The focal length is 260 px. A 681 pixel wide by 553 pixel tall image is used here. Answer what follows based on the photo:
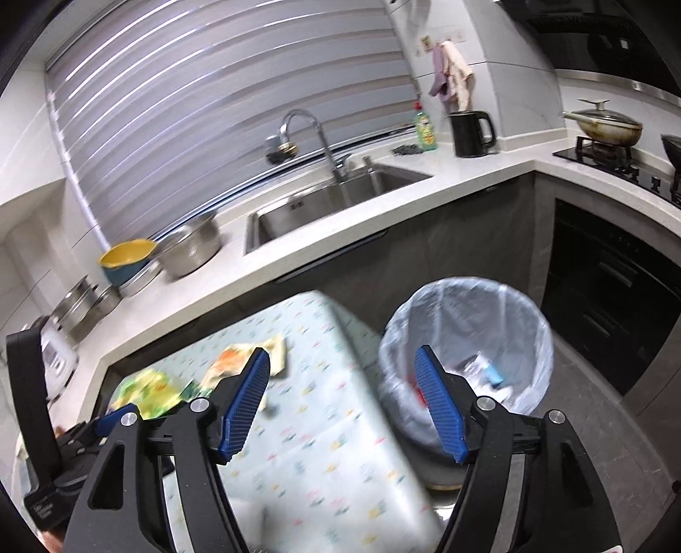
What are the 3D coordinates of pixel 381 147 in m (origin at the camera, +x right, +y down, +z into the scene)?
(0.173, -0.615, 1.052)

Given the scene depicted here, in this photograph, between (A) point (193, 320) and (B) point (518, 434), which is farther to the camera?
(A) point (193, 320)

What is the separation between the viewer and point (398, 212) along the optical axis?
0.60 meters

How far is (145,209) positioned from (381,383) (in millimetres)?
1179

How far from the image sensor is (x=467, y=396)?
0.263 feet

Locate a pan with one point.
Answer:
(605, 123)

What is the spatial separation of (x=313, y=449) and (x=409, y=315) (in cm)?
24.6

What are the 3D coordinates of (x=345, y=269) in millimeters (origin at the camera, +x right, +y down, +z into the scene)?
(9, -42, 642)

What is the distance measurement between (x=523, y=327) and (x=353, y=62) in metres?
1.21

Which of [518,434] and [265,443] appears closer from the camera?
[518,434]

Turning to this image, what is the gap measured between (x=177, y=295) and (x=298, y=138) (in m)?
0.80

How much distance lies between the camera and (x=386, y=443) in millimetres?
255

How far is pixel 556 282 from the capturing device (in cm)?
79.6

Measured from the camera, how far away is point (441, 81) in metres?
0.75

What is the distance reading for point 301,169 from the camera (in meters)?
1.04

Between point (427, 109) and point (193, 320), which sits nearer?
point (193, 320)

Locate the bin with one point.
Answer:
(468,336)

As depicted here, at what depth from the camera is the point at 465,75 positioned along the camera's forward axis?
656 mm

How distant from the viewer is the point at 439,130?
1.03 metres
